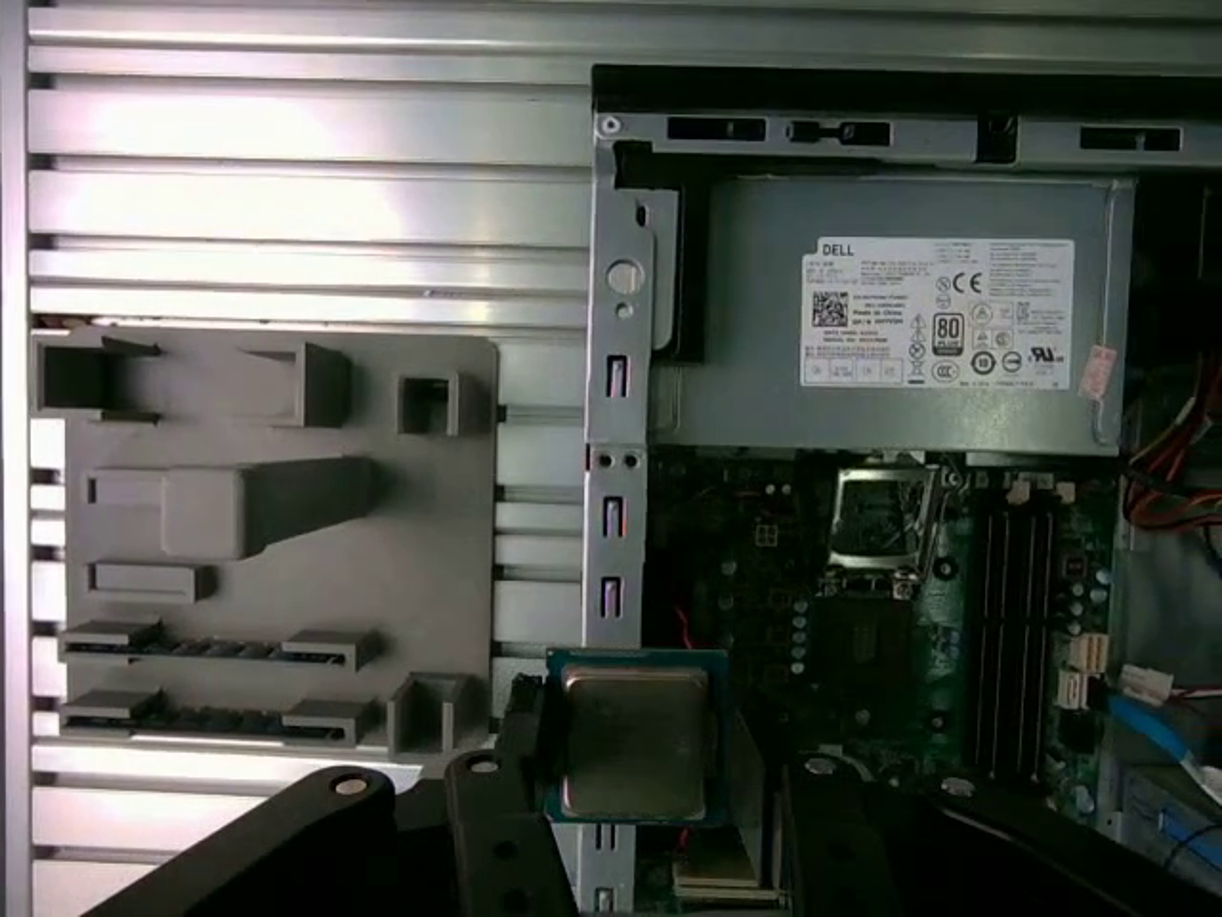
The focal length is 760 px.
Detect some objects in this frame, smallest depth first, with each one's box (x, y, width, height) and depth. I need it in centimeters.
- metal CPU socket: [558, 653, 160, 168]; 15.6 cm
- blue cable: [1109, 693, 82, 69]; 32.7 cm
- black RAM slot: [964, 497, 92, 288]; 35.7 cm
- green motherboard: [645, 449, 472, 371]; 36.2 cm

